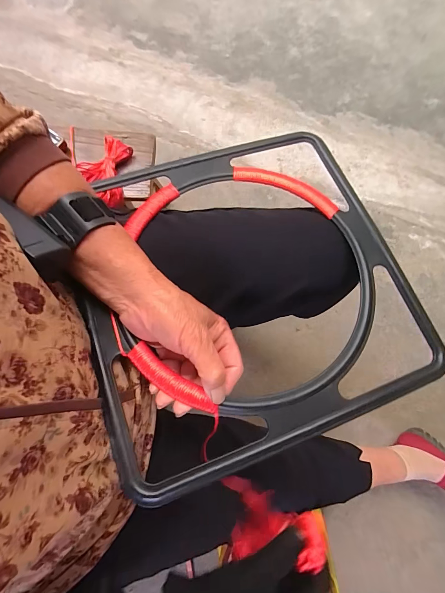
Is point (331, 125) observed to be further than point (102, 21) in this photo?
No

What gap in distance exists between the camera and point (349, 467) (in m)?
0.539

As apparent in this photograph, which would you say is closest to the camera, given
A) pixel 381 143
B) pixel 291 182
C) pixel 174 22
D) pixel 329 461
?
pixel 291 182

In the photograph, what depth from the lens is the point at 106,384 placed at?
265mm

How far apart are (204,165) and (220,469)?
1.063 ft

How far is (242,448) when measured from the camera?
0.244 m

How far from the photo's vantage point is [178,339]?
239 mm

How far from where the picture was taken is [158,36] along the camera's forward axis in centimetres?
110.9

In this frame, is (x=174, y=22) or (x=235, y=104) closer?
(x=235, y=104)

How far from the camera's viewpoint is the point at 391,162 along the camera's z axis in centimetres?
93.1

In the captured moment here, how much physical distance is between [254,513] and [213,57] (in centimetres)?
130.6

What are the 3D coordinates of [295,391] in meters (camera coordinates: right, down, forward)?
(0.068, 0.088, 0.264)

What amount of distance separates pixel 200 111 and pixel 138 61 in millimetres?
311

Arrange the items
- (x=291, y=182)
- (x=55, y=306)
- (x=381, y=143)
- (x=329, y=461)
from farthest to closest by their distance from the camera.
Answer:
(x=381, y=143) → (x=329, y=461) → (x=291, y=182) → (x=55, y=306)

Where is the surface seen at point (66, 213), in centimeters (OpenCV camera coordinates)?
(-12.7, -6.6, 25.0)

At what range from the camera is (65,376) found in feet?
0.692

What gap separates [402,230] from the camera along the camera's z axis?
2.789 feet

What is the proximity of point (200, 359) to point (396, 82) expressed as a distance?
1211 mm

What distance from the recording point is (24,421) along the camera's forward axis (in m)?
0.176

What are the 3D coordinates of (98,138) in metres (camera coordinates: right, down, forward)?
(-0.238, -0.301, 0.601)

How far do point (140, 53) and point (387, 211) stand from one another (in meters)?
1.009

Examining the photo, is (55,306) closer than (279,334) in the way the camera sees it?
Yes

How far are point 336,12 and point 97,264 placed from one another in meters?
1.344
